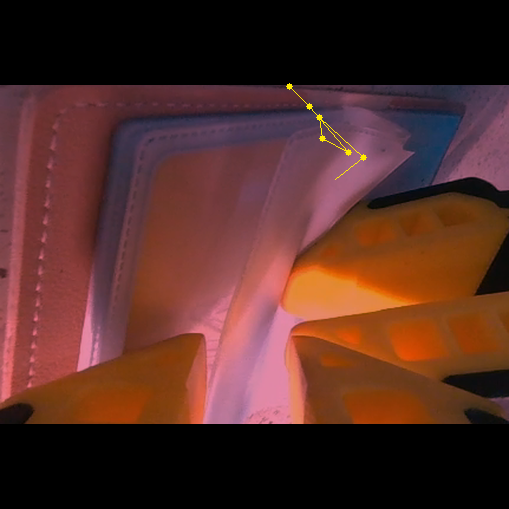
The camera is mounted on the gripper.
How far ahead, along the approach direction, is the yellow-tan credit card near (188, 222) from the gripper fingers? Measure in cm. ~0.7 cm
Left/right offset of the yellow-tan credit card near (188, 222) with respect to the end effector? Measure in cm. left: 1.1 cm
